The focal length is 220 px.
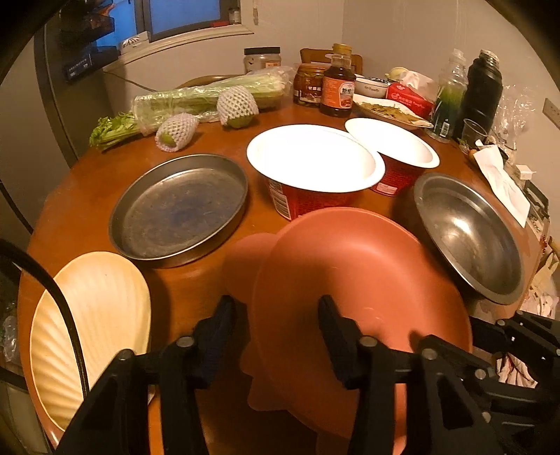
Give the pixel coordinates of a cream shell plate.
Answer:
(98, 315)

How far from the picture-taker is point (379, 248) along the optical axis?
14.4cm

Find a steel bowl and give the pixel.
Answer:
(469, 230)

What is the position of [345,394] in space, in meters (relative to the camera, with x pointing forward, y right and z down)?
(0.096, 0.038, 0.085)

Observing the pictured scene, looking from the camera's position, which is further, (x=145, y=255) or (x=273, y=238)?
(x=145, y=255)

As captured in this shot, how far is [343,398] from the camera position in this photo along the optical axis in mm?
94

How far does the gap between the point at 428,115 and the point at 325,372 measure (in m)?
0.562

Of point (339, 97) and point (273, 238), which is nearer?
point (273, 238)

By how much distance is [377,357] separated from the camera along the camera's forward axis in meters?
0.065

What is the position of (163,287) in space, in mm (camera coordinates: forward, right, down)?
(142, -85, 32)

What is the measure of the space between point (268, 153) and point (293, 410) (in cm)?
17.7

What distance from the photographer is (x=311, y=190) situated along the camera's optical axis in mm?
124

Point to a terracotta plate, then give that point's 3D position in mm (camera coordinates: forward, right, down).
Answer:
(350,280), at (138, 49, 24)

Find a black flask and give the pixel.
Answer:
(482, 91)

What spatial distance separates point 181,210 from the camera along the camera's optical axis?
0.187m

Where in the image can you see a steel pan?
(178, 207)

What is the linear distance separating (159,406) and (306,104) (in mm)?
504

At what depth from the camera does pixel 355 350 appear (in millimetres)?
72

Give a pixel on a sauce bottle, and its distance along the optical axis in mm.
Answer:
[337, 87], 293 mm

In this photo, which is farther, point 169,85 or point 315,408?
point 169,85

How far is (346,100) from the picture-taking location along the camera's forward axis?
12.29 inches

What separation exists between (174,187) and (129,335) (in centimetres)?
15.9

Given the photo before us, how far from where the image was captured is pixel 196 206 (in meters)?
0.190
